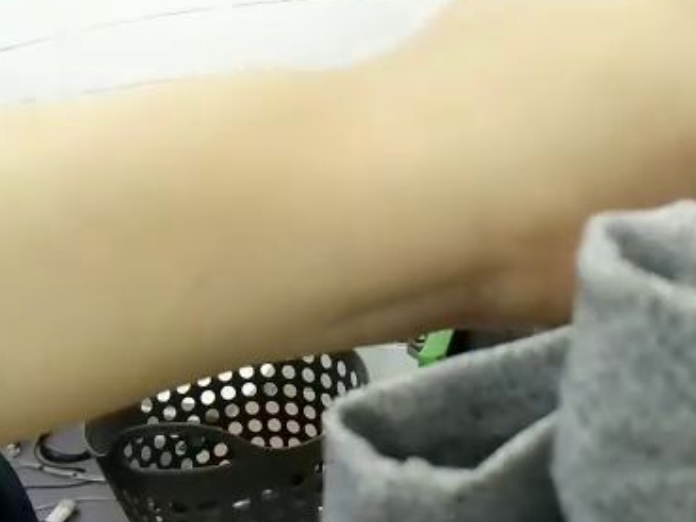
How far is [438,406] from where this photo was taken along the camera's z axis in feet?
0.243

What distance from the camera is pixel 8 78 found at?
204.8 cm

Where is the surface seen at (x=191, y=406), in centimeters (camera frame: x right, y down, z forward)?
(-15.6, 14.0, 65.2)

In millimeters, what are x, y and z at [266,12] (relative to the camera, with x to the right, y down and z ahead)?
(-229, -663, 1742)

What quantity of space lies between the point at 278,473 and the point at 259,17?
153.2 centimetres

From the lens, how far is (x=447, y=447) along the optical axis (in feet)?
0.243

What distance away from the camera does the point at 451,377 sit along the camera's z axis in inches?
2.93

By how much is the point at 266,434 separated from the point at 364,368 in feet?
0.568

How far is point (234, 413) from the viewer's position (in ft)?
2.189

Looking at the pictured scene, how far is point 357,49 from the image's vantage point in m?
1.708

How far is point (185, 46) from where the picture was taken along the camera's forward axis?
1.834m

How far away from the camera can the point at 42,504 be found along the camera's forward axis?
6.756 ft

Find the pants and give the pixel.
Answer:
(689, 477)
